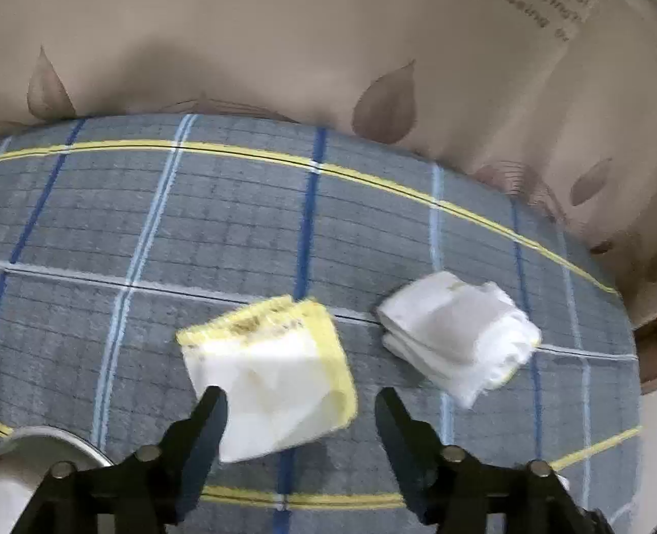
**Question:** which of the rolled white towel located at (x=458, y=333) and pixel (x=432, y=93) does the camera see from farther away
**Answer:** The more distant is pixel (x=432, y=93).

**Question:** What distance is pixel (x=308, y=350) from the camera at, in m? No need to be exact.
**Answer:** The camera is 0.14 metres from pixel (x=308, y=350).

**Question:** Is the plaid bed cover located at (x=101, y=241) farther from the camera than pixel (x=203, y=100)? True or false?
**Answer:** False.

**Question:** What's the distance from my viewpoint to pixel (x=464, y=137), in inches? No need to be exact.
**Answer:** Pixel (x=464, y=137) sits about 9 inches away.

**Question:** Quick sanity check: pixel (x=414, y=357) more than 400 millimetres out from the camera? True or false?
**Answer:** False.

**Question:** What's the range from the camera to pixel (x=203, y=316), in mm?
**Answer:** The depth is 163 millimetres.

